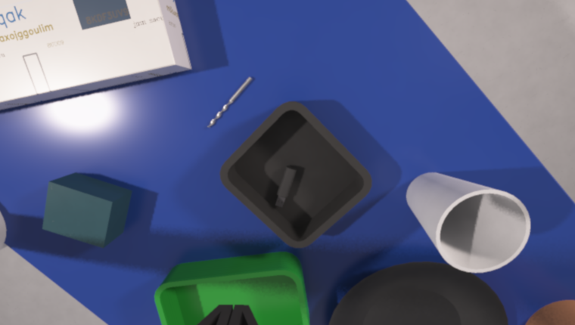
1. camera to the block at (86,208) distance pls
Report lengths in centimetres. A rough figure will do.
28
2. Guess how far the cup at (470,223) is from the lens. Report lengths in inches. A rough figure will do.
11
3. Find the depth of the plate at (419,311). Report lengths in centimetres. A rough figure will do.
34
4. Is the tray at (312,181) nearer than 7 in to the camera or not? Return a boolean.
false
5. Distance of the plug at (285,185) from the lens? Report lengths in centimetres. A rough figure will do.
30
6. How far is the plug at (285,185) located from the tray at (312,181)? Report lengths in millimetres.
31
